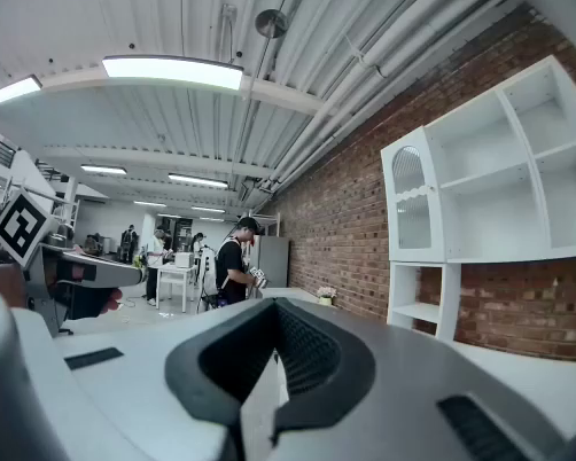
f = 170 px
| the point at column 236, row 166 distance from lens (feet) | 10.2 |
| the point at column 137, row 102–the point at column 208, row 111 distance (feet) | 3.2 |
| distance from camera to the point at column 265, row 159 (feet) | 9.9 |
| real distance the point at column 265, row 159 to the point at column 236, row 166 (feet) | 1.9 |
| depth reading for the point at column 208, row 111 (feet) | 5.7 |
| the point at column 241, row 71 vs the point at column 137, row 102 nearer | point at column 241, row 71 |
